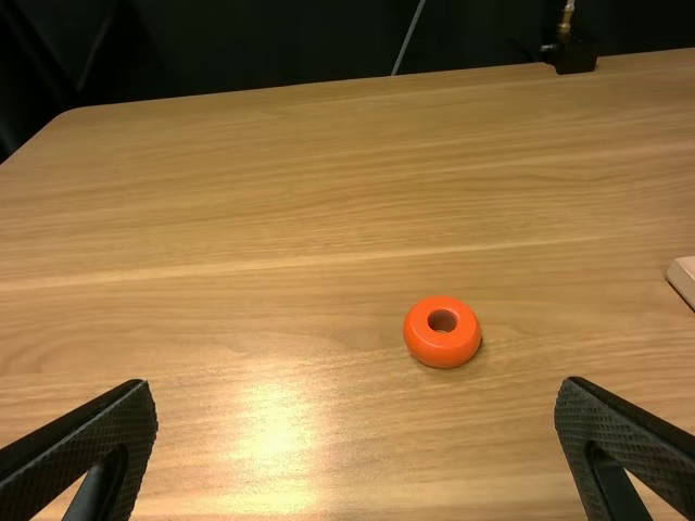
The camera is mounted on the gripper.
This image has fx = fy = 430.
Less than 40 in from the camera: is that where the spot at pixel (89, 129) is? Yes
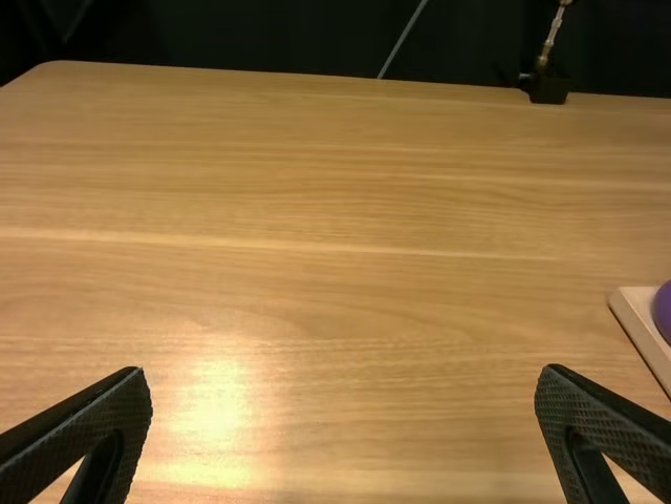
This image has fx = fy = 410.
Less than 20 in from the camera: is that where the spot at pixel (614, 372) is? Yes
